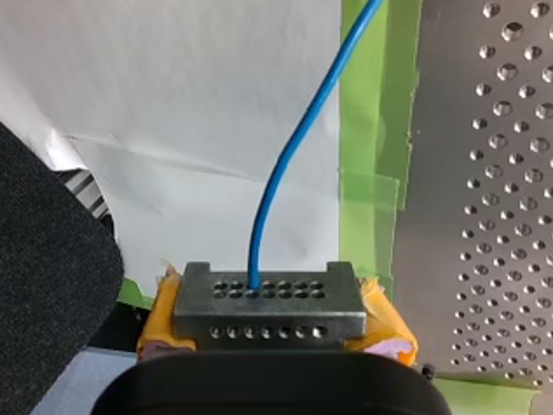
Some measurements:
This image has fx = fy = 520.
Q: From this vantage point, how far off is the perforated table located at [550, 173]?
A: 29 centimetres
Q: Tell me: the spot at pixel [252, 96] or the spot at pixel [156, 112], which is nearer the camera?
A: the spot at pixel [252, 96]
Q: Work out how far the spot at pixel [109, 124] is from the camera's viewpoint.
A: 44 centimetres
Q: Of the spot at pixel [133, 18] and the spot at pixel [278, 246], which has the smaller depth?
A: the spot at pixel [133, 18]
